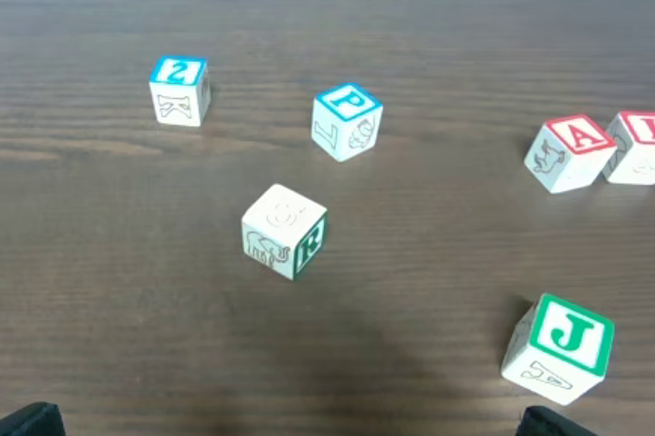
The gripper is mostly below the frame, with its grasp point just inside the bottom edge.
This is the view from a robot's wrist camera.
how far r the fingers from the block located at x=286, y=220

about 14.3 centimeters

